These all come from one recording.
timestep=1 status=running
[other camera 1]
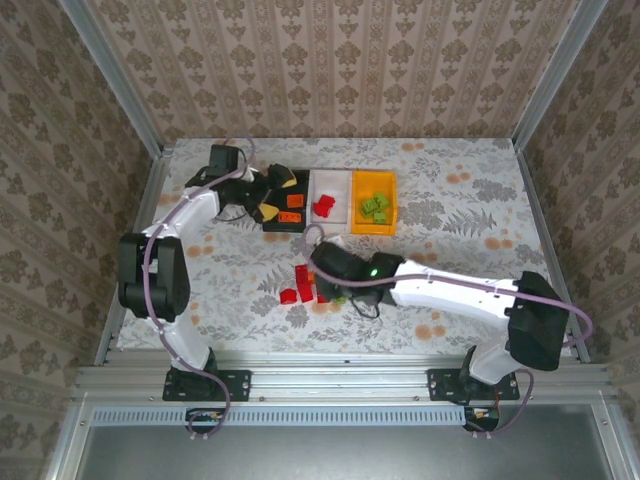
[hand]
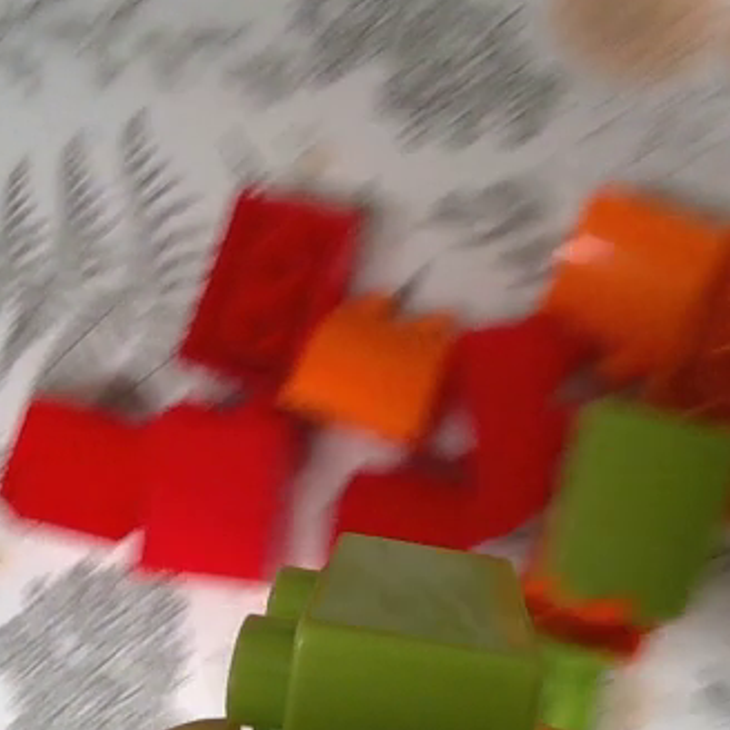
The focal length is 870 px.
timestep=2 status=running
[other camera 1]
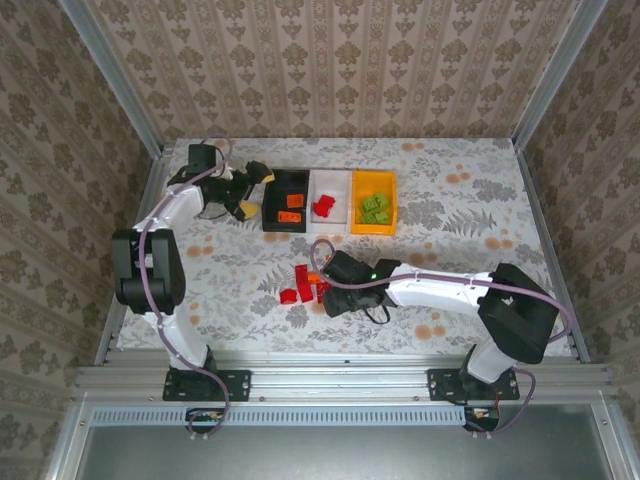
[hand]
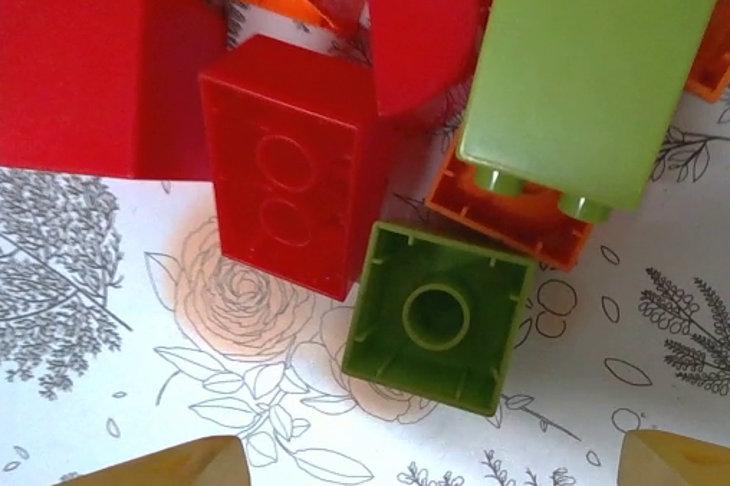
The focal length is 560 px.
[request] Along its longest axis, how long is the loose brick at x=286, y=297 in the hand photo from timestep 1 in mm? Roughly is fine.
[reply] 47 millimetres
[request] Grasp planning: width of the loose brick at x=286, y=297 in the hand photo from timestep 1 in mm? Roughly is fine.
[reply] 33 millimetres
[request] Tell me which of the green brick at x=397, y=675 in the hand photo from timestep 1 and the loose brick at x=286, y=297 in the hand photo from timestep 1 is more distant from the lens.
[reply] the loose brick
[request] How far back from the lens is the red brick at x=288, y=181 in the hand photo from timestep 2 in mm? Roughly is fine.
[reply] 112 millimetres
